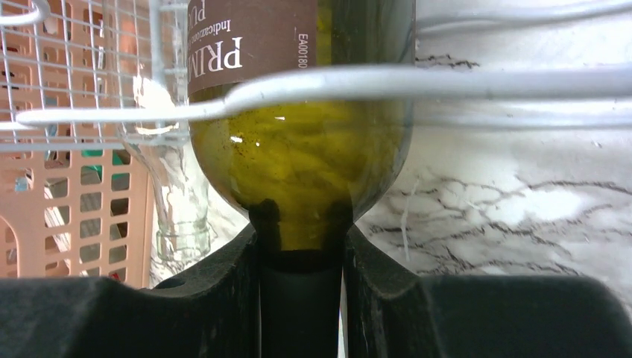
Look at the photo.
The z-distance from the camera to the surface at (589, 271) is 12.3 cm.
The z-distance from the camera to the surface at (337, 153) is 8.2 cm.
The z-distance from the camera to the surface at (305, 332) is 10.6 cm.
The z-distance from the camera to the surface at (540, 143) is 12.8 cm.
The z-distance from the camera to the surface at (466, 242) is 14.6 cm.
The z-distance from the camera to the surface at (316, 89) is 8.1 cm.
